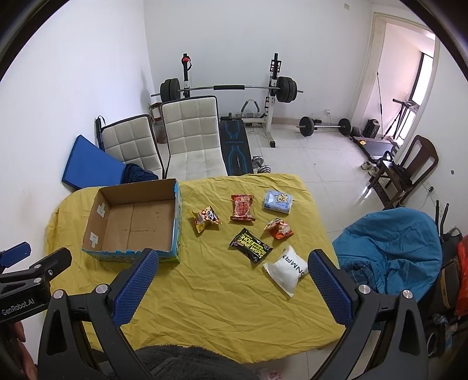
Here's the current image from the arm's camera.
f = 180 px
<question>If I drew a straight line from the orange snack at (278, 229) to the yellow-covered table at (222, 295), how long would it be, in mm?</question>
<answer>239 millimeters</answer>
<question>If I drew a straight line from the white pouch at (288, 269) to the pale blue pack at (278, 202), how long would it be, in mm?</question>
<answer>228 millimeters</answer>
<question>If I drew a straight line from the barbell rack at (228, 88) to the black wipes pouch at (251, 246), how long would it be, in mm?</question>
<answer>1640 millimeters</answer>
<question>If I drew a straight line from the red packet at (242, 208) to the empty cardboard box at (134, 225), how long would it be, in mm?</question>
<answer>367 millimeters</answer>
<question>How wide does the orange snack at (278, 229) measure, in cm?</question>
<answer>6.9 centimeters</answer>
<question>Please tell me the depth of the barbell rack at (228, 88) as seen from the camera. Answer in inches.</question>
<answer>62.4 inches</answer>
